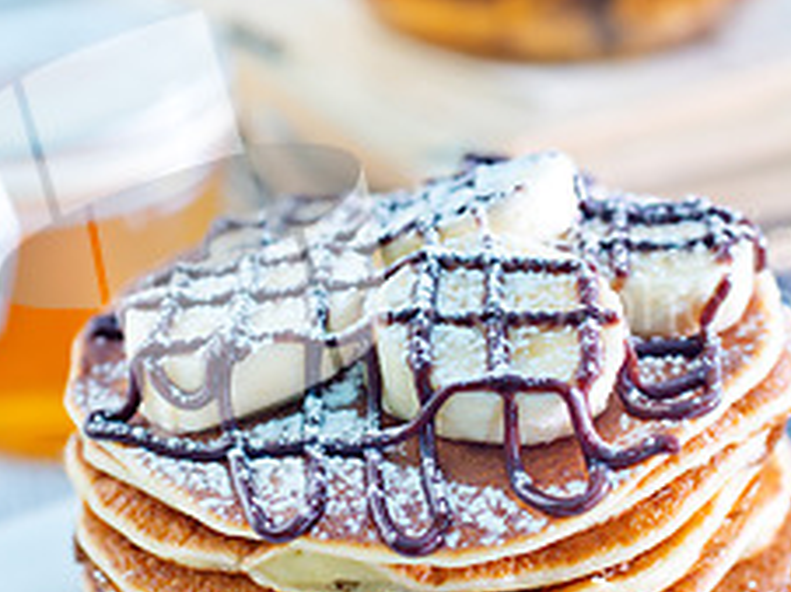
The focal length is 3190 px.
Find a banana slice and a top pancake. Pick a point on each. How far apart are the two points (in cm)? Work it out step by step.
Banana slice: at (250, 327), depth ~ 47.6 cm
Top pancake: at (404, 485), depth ~ 45.5 cm
Difference across the image ~ 3.2 cm
Depth difference = 47.6 - 45.5 = 2.1 cm
Straight-line distance = sqrt(difference across the image**2 + depth difference**2) = sqrt(3.2**2 + 2.1**2) = 3.8 cm
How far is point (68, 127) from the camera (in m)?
0.63
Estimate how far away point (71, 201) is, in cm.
62.6
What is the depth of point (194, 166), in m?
0.64
